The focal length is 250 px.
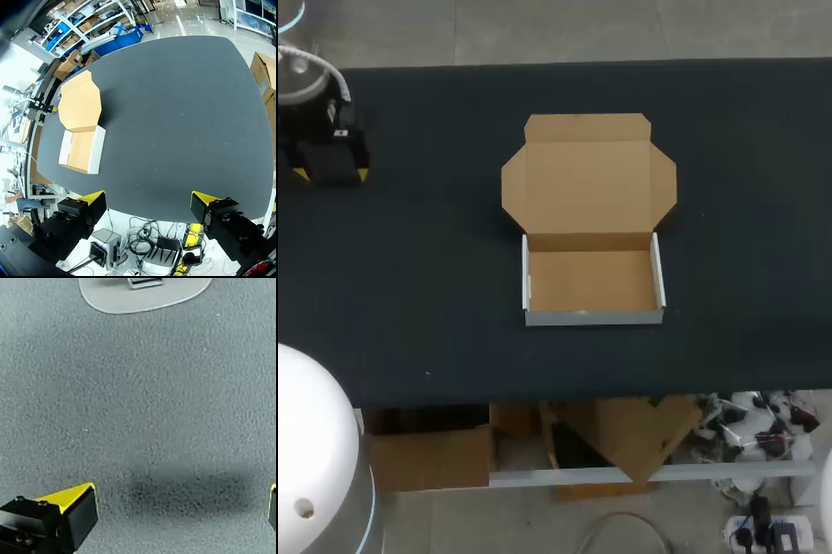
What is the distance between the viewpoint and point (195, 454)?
0.119 m

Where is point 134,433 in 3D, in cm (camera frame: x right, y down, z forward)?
(-0.2, 0.9, 12.4)

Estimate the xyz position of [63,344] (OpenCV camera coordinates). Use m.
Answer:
(-0.043, -0.040, 0.131)

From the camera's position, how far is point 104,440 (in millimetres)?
126

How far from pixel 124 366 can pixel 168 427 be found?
3.9cm

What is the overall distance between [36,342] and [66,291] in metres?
0.035

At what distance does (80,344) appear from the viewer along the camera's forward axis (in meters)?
0.130

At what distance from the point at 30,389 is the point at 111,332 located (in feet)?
0.187

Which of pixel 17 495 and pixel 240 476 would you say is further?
pixel 17 495

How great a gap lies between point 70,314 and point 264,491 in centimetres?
14.6

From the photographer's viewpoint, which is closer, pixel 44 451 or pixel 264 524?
pixel 264 524

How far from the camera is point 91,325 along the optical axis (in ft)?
0.423

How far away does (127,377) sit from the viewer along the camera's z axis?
12.5 centimetres

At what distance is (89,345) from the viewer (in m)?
0.129

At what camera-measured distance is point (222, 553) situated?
0.376ft

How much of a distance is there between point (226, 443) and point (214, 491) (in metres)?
0.025

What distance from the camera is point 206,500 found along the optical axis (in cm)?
11.7

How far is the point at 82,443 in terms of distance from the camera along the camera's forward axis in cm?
12.8

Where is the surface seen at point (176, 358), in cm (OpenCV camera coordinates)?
(1.9, -2.9, 12.1)

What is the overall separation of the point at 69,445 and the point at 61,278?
102 mm
